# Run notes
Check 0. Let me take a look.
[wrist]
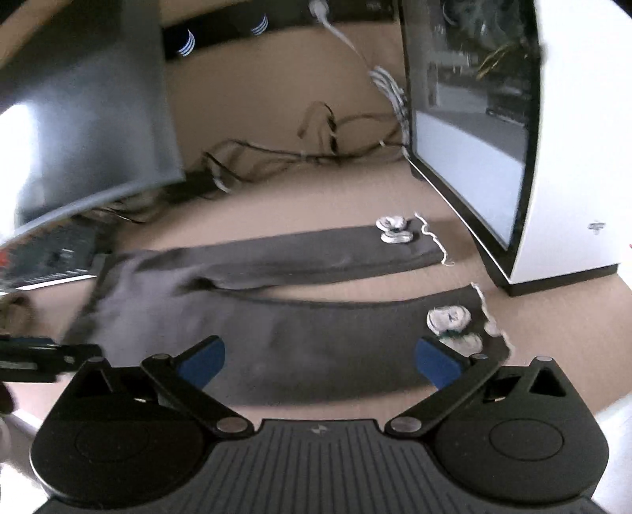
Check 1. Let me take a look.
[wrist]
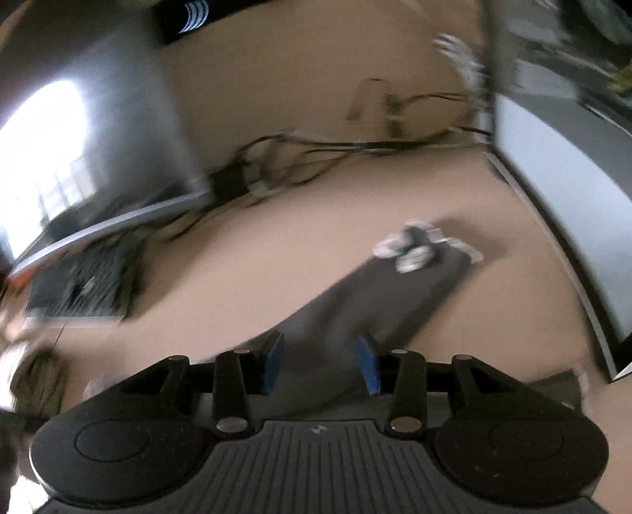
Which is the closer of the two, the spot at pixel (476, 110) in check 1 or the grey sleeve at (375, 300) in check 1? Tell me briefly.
The grey sleeve at (375, 300) in check 1 is closest.
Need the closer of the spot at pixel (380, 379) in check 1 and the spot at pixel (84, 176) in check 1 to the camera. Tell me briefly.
I'd say the spot at pixel (380, 379) in check 1.
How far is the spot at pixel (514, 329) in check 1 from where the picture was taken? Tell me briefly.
About 219 millimetres.
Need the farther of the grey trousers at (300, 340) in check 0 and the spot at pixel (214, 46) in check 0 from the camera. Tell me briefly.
The spot at pixel (214, 46) in check 0 is the farther one.
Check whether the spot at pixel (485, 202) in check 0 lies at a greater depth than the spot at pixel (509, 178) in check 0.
yes
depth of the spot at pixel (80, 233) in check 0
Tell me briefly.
Close to 413 millimetres.
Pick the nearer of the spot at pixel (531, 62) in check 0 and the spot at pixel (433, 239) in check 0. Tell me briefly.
That's the spot at pixel (531, 62) in check 0.
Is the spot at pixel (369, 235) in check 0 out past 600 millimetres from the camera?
no
